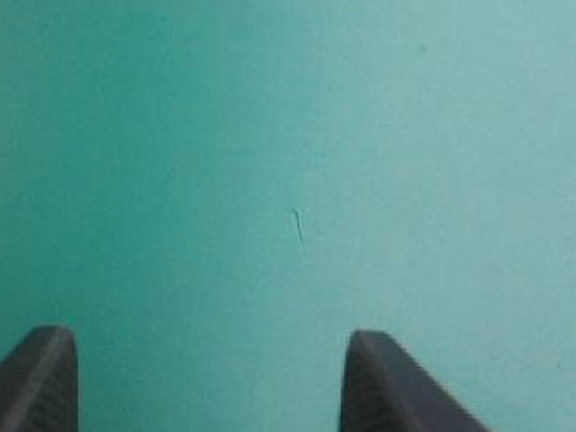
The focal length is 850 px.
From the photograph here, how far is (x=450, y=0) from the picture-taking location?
37.3cm

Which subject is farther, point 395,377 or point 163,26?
point 163,26

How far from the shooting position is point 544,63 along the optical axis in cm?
35.7

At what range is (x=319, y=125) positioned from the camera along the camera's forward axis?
36.6 centimetres

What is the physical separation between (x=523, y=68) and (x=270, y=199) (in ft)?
0.38

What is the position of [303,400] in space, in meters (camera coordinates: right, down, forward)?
(0.005, 0.070, 0.333)

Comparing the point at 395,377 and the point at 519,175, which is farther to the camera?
the point at 519,175

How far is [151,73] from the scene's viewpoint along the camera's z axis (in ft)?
1.28

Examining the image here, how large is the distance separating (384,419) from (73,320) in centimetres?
28.0

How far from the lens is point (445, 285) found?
1.103 feet

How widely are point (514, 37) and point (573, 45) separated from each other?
23 millimetres

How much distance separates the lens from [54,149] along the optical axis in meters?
0.39

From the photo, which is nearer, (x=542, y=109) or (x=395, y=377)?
(x=395, y=377)

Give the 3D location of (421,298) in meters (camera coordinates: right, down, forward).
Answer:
(0.050, 0.031, 0.336)

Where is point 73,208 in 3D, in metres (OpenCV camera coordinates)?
(-0.096, -0.003, 0.377)

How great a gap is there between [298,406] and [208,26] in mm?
176

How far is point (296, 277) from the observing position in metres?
0.35

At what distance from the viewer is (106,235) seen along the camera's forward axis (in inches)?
14.57

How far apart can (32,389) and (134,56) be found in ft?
1.04

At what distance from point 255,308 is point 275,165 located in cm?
6.2

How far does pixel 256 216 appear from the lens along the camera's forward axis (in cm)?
35.9
